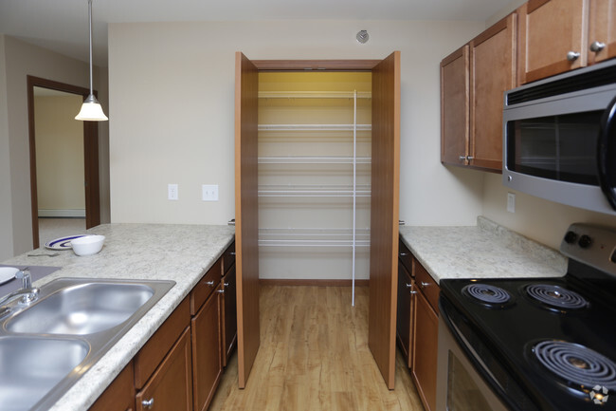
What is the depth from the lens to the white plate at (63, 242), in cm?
198.1
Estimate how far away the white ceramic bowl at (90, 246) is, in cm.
178.9
